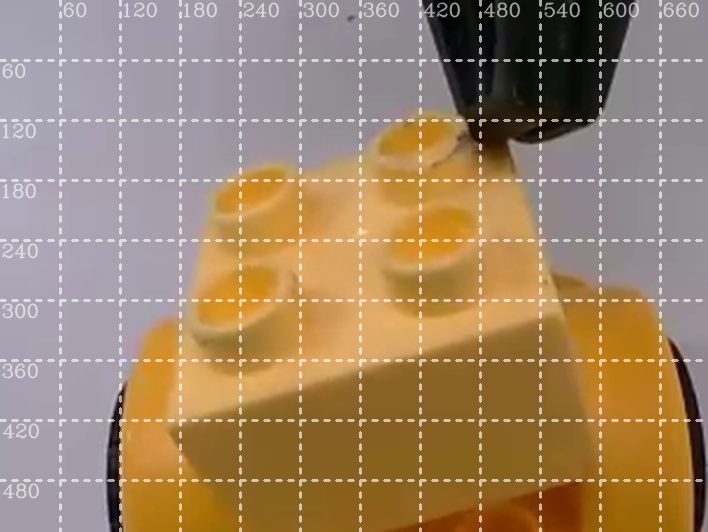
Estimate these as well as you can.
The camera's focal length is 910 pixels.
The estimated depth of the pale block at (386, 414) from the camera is 7.4 cm.
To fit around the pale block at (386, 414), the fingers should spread 3.2 cm.
